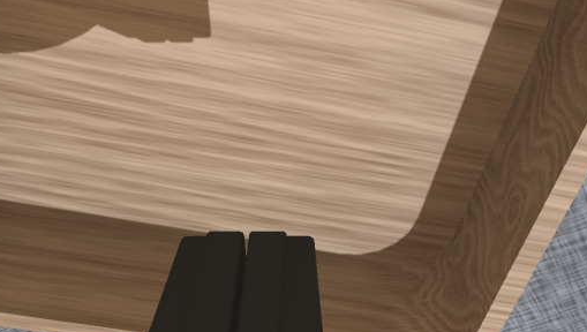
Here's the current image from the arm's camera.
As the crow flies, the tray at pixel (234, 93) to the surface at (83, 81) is 45 millimeters.
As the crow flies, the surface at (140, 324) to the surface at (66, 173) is 57 millimeters.
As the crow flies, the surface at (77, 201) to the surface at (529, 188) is 148 millimeters.
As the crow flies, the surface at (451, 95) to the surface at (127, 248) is 119 millimeters.
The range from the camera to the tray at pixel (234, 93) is 213 millimeters.
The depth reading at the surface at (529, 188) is 186 millimeters.
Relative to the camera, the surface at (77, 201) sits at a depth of 242 millimeters.
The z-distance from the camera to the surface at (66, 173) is 234 millimeters.
